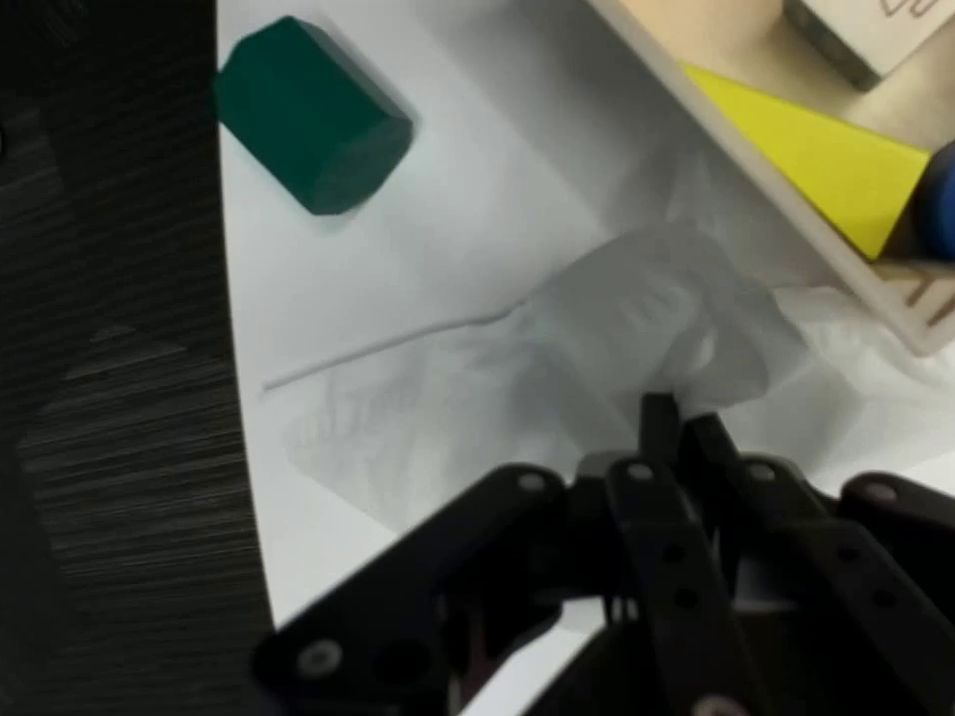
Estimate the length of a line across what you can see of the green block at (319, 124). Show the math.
Actual size ≈ 5.2 cm
Edges: (238, 43), (380, 185)
Apparent size = √((380 - 238)² + (185 - 43)²) = 201 px
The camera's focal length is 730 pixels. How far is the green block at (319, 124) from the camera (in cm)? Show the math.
Depth = focal length · actual size / apparent size = 730 · 5.2 / 201 = 18.9 cm
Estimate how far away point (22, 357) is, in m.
1.258
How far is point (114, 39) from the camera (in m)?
1.043
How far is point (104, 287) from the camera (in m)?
1.173
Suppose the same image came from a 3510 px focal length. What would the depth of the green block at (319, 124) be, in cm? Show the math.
Depth = focal length · actual size / apparent size = 3510 · 5.2 / 201 = 90.8 cm
